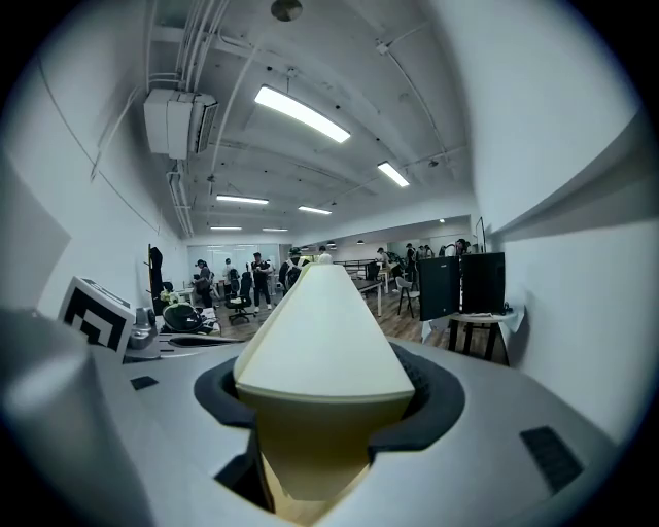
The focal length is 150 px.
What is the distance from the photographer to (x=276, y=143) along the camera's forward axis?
2.346 meters

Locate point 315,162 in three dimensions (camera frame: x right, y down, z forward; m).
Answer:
(-0.271, -2.125, 3.038)

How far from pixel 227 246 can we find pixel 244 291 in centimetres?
252.6

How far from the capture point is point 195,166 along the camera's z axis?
8.179 feet

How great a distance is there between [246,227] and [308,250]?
236.7 centimetres

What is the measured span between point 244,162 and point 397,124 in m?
3.096

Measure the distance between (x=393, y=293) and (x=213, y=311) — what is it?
4.459m

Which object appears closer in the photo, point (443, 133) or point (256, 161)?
point (443, 133)

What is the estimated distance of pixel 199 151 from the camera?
1.452 meters

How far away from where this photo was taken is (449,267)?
1032 millimetres

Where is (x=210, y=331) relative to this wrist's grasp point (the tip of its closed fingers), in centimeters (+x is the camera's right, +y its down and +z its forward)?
(-97.9, 55.2, 94.7)

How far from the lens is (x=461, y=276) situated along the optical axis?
1024 mm

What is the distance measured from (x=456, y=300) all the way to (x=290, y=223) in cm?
513.7

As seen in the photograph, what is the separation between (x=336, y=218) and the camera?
17.836ft

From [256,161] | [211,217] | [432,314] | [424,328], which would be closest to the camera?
[432,314]

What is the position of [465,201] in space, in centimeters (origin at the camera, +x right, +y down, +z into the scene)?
(335.6, -143.6, 291.6)

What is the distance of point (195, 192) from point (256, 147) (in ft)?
9.404

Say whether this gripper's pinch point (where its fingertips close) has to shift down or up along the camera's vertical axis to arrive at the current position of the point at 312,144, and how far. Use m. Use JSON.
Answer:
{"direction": "up", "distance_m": 2.196}

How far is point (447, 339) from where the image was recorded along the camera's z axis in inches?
68.83

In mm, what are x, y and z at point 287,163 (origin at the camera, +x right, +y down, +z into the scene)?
(-918, -2213, 3152)

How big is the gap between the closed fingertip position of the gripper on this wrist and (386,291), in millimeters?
4911

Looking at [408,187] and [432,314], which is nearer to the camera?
[432,314]

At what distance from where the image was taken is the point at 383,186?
4083mm

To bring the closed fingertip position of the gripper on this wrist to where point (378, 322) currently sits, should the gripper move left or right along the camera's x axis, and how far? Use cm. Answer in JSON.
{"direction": "right", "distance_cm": 94.0}

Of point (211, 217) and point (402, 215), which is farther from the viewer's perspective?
point (211, 217)

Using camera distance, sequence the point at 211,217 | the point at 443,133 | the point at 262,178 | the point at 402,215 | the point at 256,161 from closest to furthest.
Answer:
the point at 443,133, the point at 256,161, the point at 262,178, the point at 402,215, the point at 211,217

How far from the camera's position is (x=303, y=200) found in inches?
206.32
